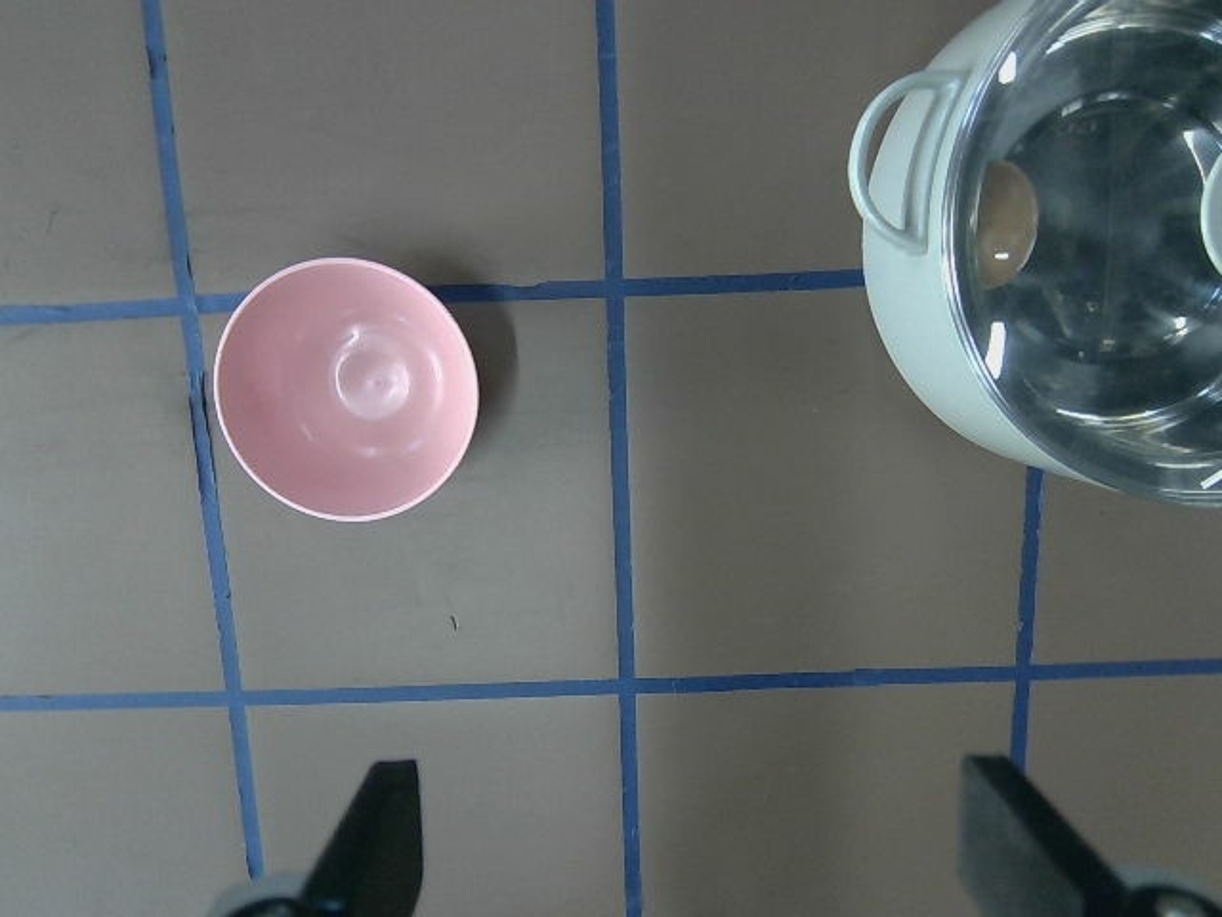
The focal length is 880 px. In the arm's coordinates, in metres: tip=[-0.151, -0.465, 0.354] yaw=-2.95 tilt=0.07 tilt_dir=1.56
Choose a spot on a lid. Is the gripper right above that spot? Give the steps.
Lid: at (1083, 205)
Going straight down, the gripper lands at: (646, 452)
Error right in the image ≈ 0.224 m
Error up in the image ≈ 0.134 m
Image right, in the arm's axes = (cos(yaw), sin(yaw)) = (cos(-2.95), sin(-2.95)) = (-0.982, -0.190)
Image up, in the arm's axes = (-sin(yaw), cos(yaw)) = (0.190, -0.982)
Move = error right · image right + error up · image up = 0.224 · (-0.982, -0.190) + 0.134 · (0.190, -0.982) = (-0.195, -0.174) m
New position = tip + move = (-0.151, -0.465) + (-0.195, -0.174) = (-0.346, -0.639) m
Distance to move = √((-0.195)² + (-0.174)²) = 0.261 m
Lined up (within 0.02 m)? 0.261 ≥ 0.02, so no
